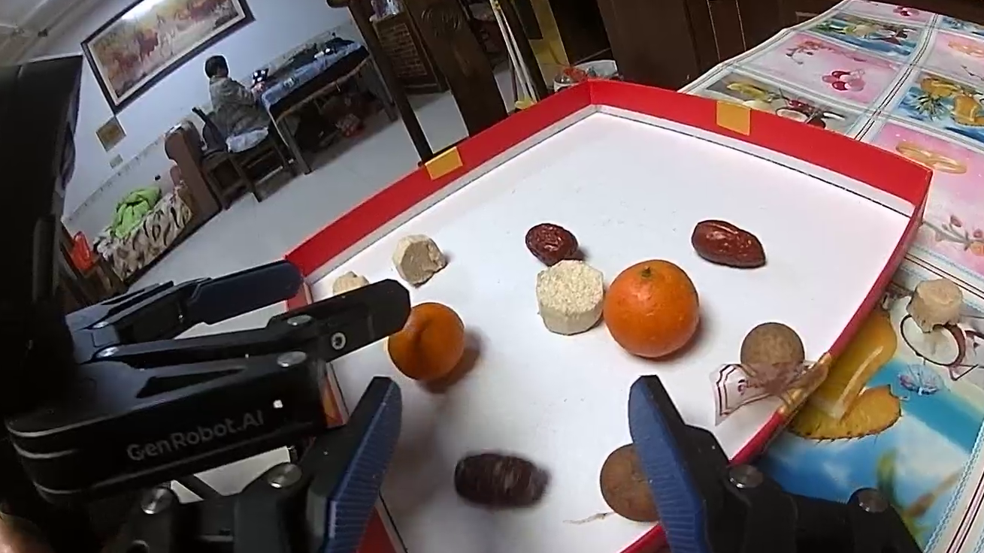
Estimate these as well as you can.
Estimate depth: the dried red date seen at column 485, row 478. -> 14.3 cm
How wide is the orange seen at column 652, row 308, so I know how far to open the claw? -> 3.3 cm
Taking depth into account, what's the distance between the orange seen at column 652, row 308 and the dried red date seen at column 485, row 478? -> 7.9 cm
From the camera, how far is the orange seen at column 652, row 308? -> 14.5 cm
